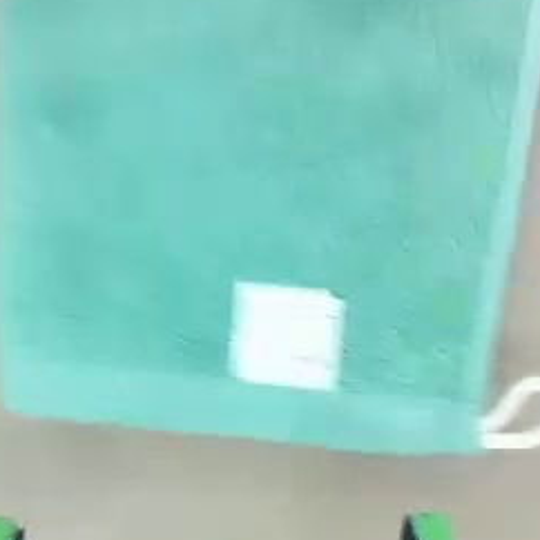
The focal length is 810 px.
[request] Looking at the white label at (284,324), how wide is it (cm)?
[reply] around 3.7 cm
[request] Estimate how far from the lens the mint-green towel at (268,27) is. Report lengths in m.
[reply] around 0.245 m
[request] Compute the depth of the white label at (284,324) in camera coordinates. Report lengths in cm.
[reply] around 27.4 cm
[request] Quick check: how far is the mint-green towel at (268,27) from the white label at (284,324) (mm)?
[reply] around 99 mm
